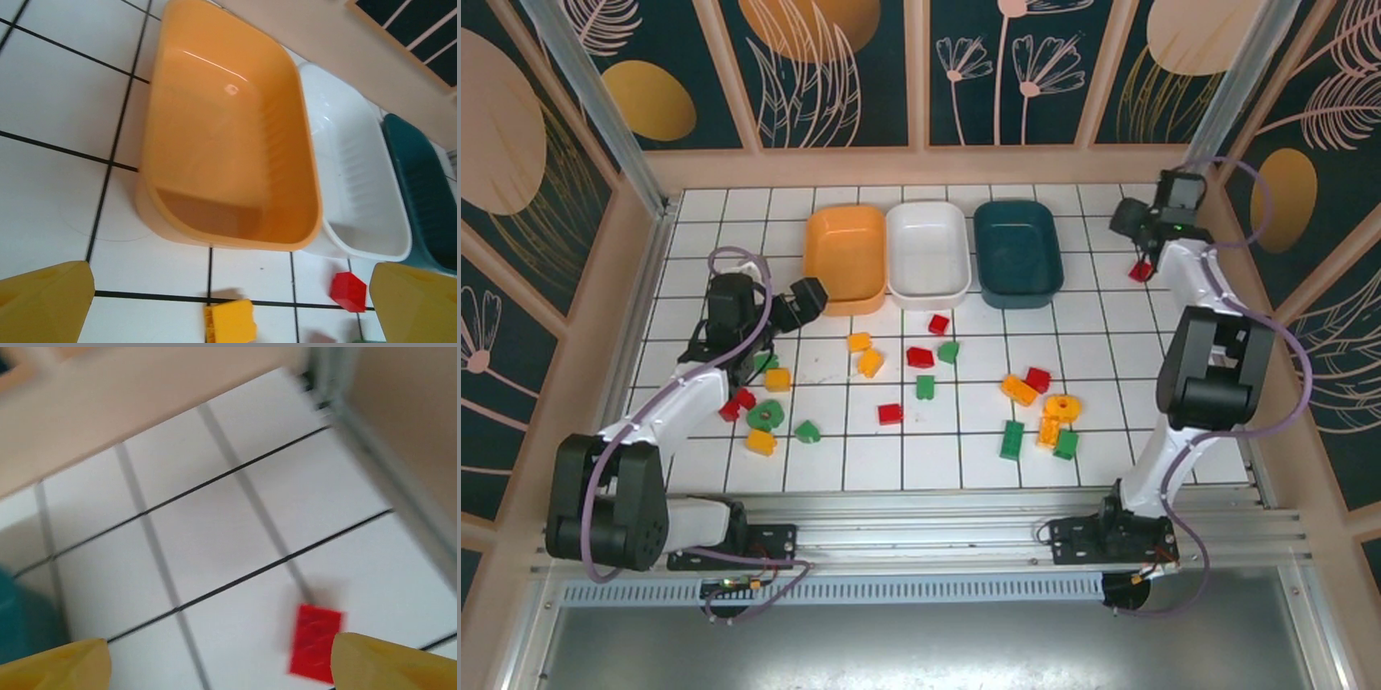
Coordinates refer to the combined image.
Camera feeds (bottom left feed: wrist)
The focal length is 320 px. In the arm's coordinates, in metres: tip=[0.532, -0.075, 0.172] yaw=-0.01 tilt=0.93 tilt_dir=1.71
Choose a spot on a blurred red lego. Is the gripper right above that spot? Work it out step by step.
Blurred red lego: at (315, 639)
Going straight down, the gripper lands at: (261, 673)
Gap right in the picture ≈ 0.041 m
Gap up in the picture ≈ 0.020 m
Picture right, in the arm's axes = (cos(yaw), sin(yaw)) = (cos(-0.01), sin(-0.01)) = (1.000, -0.010)
Picture up, in the arm's axes = (-sin(yaw), cos(yaw)) = (0.010, 1.000)
Move = gap right · picture right + gap up · picture up = 0.041 · (1.000, -0.010) + 0.020 · (0.010, 1.000) = (0.041, 0.020) m
Target = tip + move = (0.532, -0.075) + (0.041, 0.020) = (0.573, -0.055) m
Length of the move = √(0.041² + 0.020²) = 0.046 m
Lined up (within 0.02 m)? 0.046 ≥ 0.02, so no
